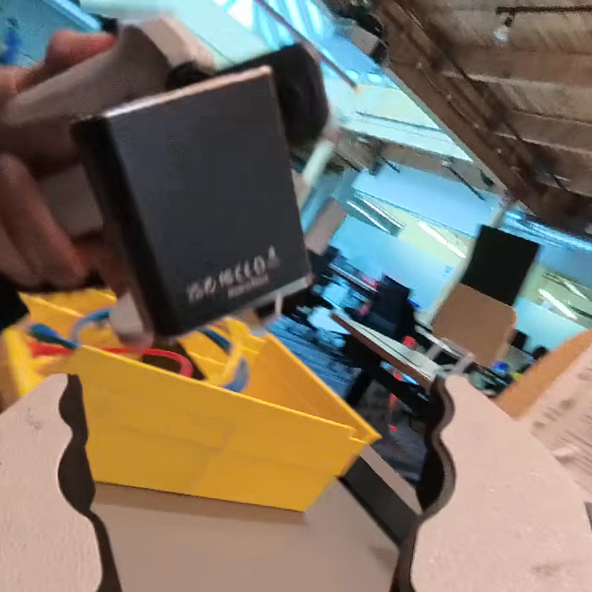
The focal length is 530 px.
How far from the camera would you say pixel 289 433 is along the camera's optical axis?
0.41 meters

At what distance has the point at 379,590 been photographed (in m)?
0.42

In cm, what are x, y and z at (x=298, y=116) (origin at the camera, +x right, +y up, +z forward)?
(-0.1, 8.2, 28.4)

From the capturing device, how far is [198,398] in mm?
349

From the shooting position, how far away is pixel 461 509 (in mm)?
82

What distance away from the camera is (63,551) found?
6.9cm

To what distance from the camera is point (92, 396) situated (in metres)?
0.31

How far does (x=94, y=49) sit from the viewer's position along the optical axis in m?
0.20

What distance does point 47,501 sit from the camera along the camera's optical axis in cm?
7.8

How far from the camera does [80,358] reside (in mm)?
296
